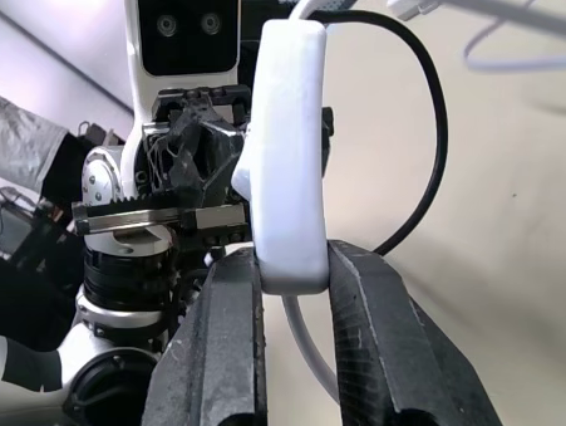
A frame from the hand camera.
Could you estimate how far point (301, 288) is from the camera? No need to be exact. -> Depth: 9 cm.
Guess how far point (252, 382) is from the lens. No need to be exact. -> It's roughly 6 cm from the lens.
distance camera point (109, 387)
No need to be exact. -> Somewhere near 31 cm.
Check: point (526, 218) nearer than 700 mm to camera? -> Yes.
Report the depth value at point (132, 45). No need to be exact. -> About 20 cm.
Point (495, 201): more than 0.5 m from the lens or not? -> No.
